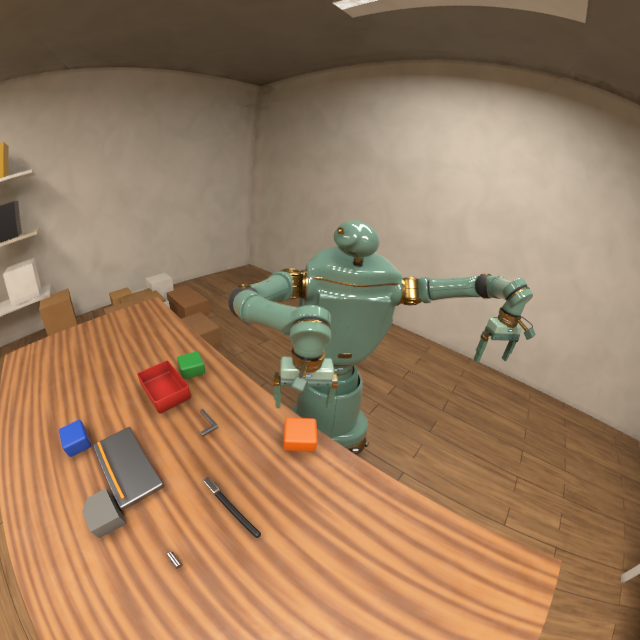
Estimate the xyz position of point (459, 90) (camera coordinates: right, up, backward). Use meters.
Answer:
(1.310, 2.155, -1.766)

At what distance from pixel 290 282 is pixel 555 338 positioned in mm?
2552

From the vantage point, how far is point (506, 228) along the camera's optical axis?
202.9 cm

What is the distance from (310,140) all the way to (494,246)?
8.185 ft

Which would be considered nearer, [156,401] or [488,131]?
[156,401]

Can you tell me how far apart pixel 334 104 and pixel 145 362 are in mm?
3312

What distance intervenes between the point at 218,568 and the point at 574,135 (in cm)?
325.9

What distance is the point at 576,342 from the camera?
1828 millimetres

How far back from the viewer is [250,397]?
877 mm

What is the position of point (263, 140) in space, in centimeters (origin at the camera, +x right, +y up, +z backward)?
(-83.8, 266.2, -350.4)

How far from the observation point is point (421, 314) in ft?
9.486

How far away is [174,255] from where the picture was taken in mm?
3446

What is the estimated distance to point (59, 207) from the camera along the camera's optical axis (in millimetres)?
1954

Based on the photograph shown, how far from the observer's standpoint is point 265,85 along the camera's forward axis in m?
3.105

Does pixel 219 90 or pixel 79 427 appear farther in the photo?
pixel 219 90

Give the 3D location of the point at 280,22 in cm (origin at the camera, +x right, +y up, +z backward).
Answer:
(-34.0, 255.8, -140.3)

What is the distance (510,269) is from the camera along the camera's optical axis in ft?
6.962

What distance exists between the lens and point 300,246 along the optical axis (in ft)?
12.201

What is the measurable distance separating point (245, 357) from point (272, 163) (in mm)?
2835

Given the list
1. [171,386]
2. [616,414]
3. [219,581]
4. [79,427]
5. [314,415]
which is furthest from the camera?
[616,414]

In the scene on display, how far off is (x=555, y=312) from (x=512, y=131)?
65.93 inches

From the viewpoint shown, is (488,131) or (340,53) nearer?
(488,131)

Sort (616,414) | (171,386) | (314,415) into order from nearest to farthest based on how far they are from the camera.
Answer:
(171,386) → (314,415) → (616,414)
